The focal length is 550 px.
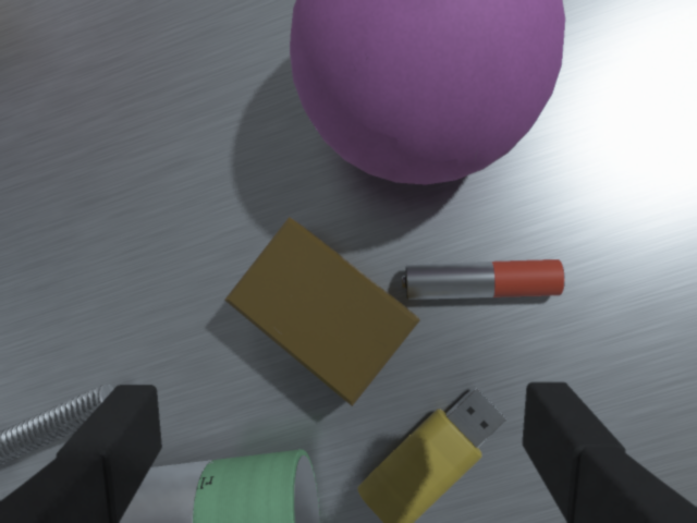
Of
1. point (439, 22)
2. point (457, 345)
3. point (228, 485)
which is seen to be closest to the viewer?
point (439, 22)

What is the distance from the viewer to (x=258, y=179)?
17.6 cm

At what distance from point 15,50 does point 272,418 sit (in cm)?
15.2

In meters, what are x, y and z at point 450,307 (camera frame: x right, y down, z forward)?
(0.031, 0.014, 0.166)

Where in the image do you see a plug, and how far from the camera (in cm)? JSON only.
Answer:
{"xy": [430, 460], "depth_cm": 15.4}

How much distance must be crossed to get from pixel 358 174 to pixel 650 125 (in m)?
0.088

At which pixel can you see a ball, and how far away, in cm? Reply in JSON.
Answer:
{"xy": [425, 80], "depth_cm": 11.0}

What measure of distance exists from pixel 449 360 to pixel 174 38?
13.7 centimetres

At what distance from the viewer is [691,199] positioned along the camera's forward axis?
0.160m

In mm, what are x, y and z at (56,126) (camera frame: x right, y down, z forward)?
(-98, -45, 185)

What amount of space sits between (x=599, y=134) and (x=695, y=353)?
2.72 inches

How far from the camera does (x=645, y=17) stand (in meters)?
0.165

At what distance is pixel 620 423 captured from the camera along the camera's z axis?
0.521 feet

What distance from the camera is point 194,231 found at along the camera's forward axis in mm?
177

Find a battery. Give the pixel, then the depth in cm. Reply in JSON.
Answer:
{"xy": [484, 279], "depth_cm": 15.5}

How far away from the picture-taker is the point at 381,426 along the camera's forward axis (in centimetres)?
16.6

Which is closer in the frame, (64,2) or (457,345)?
(457,345)

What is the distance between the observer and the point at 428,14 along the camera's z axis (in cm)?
10.5

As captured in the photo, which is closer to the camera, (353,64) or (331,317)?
(353,64)

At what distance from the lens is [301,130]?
17.5 centimetres

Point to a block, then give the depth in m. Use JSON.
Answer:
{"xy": [322, 311], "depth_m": 0.147}
